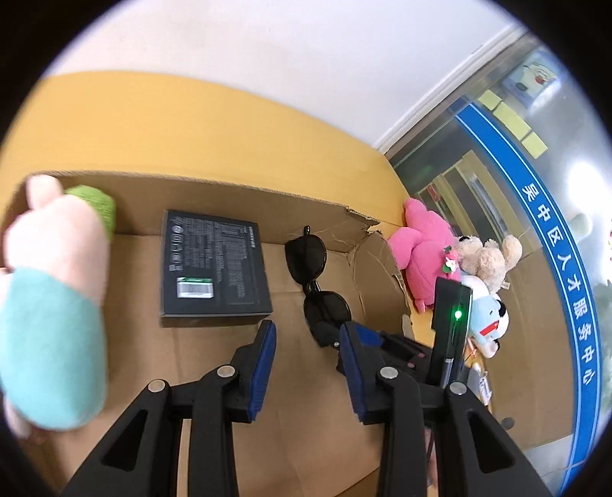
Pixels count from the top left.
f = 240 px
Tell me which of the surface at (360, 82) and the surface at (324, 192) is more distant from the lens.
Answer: The surface at (360, 82) is the farther one.
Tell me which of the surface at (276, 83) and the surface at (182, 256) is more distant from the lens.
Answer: The surface at (276, 83) is the farther one.
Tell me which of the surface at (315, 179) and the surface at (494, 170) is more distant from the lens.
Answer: The surface at (494, 170) is the farther one.
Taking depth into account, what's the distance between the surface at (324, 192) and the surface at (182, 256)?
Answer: They're about 312 mm apart.
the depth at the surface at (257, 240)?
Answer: The depth is 234 mm.
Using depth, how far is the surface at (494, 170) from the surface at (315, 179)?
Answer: Estimated: 597 mm.
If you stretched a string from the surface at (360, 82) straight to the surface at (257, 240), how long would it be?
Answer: Estimated: 589 mm.
